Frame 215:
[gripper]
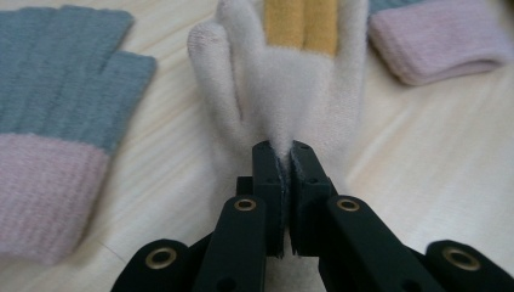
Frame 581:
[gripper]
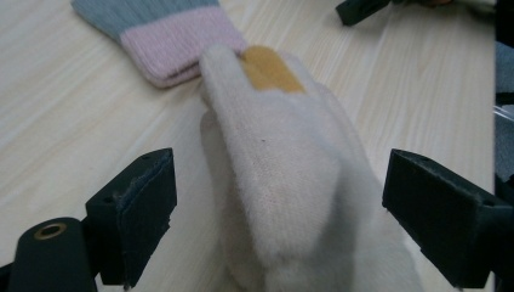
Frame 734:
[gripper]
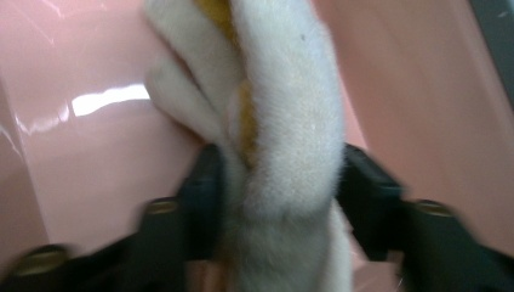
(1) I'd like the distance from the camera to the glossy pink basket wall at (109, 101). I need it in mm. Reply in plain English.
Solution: The glossy pink basket wall at (109, 101) appears at a camera distance of 140 millimetres.
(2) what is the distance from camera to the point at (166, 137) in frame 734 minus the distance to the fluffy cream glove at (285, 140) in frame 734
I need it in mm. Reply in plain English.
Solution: Along the optical axis, the point at (166, 137) in frame 734 is offset behind the fluffy cream glove at (285, 140) in frame 734 by 65 millimetres.
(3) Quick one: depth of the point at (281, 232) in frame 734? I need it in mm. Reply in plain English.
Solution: Looking through the camera, the point at (281, 232) in frame 734 is about 81 millimetres away.
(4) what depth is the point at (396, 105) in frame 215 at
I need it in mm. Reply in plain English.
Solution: The depth at the point at (396, 105) in frame 215 is 157 millimetres.
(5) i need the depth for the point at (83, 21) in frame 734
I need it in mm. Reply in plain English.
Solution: The distance between the camera and the point at (83, 21) in frame 734 comes out to 141 millimetres.
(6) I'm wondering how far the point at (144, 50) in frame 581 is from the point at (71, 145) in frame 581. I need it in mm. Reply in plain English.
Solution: The point at (144, 50) in frame 581 lies at a distance from the point at (71, 145) in frame 581 of about 76 millimetres.
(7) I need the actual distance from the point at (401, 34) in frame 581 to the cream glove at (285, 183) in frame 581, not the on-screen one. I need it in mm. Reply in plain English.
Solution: The segment joining the point at (401, 34) in frame 581 and the cream glove at (285, 183) in frame 581 has a length of 235 millimetres.
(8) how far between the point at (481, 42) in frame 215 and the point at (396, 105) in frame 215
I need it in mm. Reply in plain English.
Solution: distance from the point at (481, 42) in frame 215 to the point at (396, 105) in frame 215 is roughly 61 millimetres
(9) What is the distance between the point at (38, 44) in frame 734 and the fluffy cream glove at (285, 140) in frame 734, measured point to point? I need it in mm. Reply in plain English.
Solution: The distance of the point at (38, 44) in frame 734 from the fluffy cream glove at (285, 140) in frame 734 is about 142 millimetres.
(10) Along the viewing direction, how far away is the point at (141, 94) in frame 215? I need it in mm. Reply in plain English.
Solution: In camera coordinates, the point at (141, 94) in frame 215 has a depth of 151 millimetres.
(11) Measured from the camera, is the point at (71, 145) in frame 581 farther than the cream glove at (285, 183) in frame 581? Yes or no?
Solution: yes
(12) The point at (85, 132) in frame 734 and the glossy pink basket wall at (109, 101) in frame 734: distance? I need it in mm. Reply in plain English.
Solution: Measured in 3D, the distance from the point at (85, 132) in frame 734 to the glossy pink basket wall at (109, 101) in frame 734 is 20 millimetres.
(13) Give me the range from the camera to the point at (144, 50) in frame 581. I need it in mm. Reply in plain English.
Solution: The distance from the camera to the point at (144, 50) in frame 581 is 177 millimetres.
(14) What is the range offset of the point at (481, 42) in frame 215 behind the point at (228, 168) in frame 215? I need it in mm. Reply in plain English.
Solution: Along the viewing axis, the point at (481, 42) in frame 215 lies beyond the point at (228, 168) in frame 215 by 33 millimetres.
